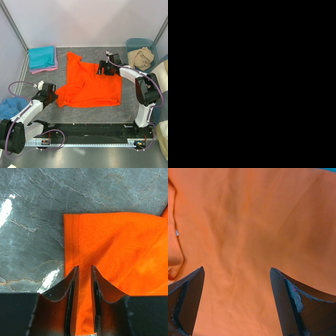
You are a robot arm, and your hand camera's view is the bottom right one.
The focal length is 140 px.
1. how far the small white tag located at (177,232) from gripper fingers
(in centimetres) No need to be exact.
16 cm.
